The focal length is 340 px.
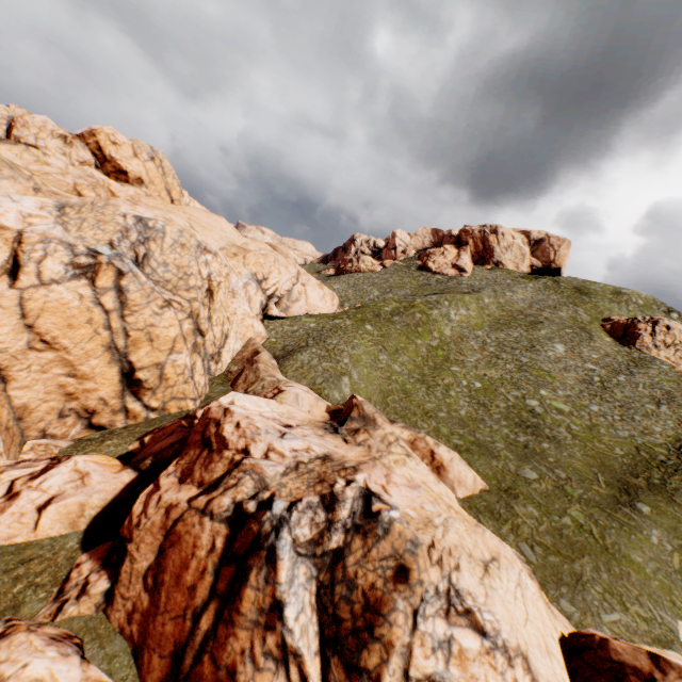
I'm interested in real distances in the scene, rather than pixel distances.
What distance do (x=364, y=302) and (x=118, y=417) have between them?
49.3 metres

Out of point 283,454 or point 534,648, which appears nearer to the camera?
point 534,648

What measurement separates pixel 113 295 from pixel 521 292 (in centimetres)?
7076

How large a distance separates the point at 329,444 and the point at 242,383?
12437mm

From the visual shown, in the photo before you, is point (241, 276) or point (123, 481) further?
point (241, 276)

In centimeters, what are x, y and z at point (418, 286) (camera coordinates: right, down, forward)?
(1703, -1210, 7519)

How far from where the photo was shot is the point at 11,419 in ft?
62.8

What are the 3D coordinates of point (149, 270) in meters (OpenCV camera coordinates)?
(-13.94, -5.17, 24.86)

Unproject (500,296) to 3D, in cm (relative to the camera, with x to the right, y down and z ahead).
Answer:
(3095, -859, 6625)

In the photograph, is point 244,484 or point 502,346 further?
point 502,346

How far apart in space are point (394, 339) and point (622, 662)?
1348 inches

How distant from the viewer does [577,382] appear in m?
41.2

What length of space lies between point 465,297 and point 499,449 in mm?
35539

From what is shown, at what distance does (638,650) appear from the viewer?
10.3m

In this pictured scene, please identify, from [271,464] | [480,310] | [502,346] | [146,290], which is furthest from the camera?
[480,310]

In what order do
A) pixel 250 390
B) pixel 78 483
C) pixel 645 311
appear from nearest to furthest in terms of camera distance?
pixel 78 483
pixel 250 390
pixel 645 311

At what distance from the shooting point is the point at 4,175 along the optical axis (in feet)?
83.1

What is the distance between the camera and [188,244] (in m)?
26.6

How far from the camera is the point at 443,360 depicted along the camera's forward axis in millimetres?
42969

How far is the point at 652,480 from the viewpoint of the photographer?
25.0m

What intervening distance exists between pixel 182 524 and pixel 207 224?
37243mm

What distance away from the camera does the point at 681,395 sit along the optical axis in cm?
3875

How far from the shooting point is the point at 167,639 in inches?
437
